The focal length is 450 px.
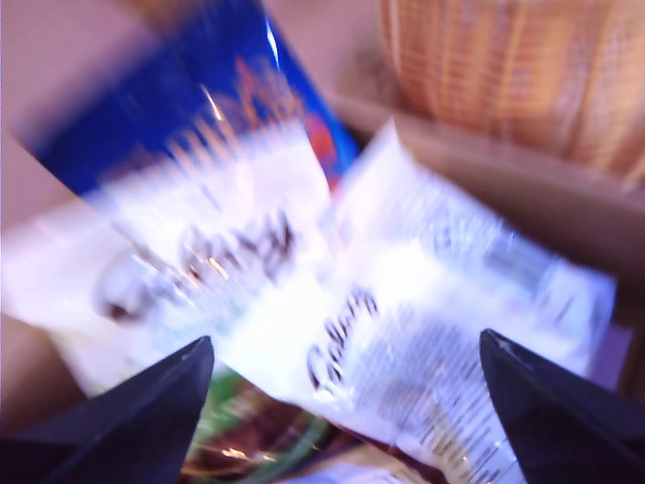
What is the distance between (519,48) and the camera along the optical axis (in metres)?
0.183

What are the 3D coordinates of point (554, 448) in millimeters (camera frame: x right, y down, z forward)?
(47, 42, 96)

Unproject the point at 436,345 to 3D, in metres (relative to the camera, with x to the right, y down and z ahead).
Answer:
(0.038, 0.035, 0.161)

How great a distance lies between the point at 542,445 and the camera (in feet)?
0.328

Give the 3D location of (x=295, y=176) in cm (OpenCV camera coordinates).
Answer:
(-1.3, -2.7, 17.4)

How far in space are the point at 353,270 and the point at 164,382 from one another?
0.080m

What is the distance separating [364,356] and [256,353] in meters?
0.037

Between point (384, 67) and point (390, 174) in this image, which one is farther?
point (384, 67)

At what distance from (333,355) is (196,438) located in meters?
0.057

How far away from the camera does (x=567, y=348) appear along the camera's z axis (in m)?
0.157

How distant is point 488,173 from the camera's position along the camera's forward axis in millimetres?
188

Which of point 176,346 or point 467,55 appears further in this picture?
point 467,55

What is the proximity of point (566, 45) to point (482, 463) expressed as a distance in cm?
15.4

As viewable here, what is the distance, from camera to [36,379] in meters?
0.171

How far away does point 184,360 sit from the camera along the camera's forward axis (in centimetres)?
11.3

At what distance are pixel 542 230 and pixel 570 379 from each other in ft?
0.373

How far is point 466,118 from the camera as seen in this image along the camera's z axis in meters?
0.226

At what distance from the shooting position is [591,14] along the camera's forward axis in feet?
0.523

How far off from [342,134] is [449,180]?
5.1 centimetres

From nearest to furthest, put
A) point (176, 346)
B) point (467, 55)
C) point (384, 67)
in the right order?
1. point (176, 346)
2. point (467, 55)
3. point (384, 67)

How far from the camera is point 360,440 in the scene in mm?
171

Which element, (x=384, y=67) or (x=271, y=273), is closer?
(x=271, y=273)

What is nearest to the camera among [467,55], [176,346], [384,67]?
[176,346]
